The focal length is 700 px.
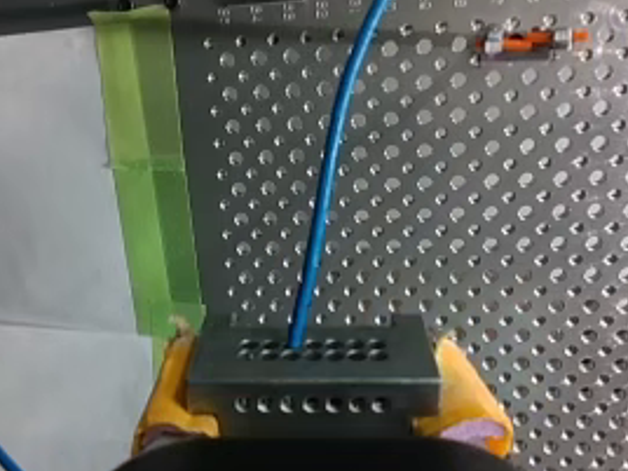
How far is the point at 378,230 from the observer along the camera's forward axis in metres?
0.456

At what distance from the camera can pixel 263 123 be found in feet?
1.463

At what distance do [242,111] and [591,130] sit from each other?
209 millimetres

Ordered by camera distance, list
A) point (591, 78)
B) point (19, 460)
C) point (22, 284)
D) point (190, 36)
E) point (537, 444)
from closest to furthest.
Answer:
1. point (591, 78)
2. point (190, 36)
3. point (537, 444)
4. point (22, 284)
5. point (19, 460)

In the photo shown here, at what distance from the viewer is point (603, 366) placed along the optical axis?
0.453 m

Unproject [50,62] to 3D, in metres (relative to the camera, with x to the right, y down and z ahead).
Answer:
(-0.170, -0.111, 0.459)

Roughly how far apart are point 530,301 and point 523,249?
1.33 inches

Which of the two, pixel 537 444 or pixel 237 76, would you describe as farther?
pixel 537 444

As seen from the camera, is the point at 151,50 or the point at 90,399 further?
the point at 90,399

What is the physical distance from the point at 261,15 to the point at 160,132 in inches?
3.86

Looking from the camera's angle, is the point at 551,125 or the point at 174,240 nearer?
the point at 551,125

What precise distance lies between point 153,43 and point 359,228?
173 millimetres

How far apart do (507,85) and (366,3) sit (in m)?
0.095

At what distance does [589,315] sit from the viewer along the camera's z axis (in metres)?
0.446

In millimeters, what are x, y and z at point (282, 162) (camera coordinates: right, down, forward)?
(-20, -46, 451)

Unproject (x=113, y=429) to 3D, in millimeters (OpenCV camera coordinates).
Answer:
(-152, 147, 525)

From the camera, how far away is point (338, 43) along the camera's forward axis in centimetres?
42.8

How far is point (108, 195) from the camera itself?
47.5 cm

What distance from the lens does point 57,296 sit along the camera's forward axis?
1.646ft

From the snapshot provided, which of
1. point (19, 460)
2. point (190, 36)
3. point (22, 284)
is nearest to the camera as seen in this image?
point (190, 36)

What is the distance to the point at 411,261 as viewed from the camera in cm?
45.8

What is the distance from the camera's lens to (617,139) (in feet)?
1.371

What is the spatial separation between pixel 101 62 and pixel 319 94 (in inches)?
5.56
